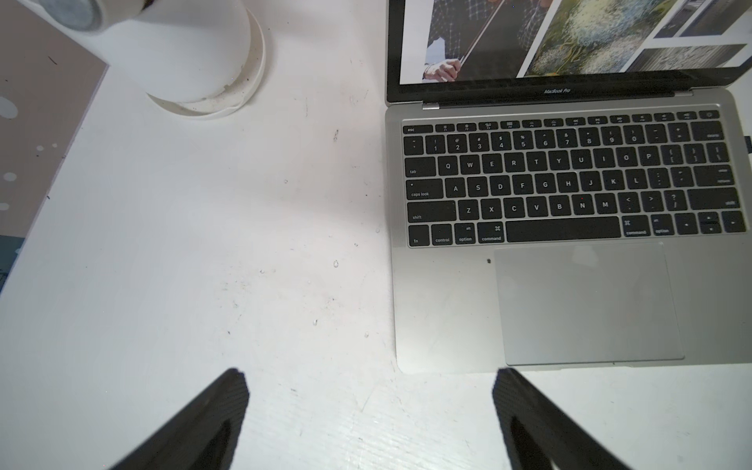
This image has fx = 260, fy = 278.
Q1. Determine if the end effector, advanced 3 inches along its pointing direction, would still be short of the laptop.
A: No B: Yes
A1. B: Yes

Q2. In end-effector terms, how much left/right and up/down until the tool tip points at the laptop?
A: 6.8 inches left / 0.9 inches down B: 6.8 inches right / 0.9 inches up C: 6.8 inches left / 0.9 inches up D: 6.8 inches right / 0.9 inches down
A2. B: 6.8 inches right / 0.9 inches up

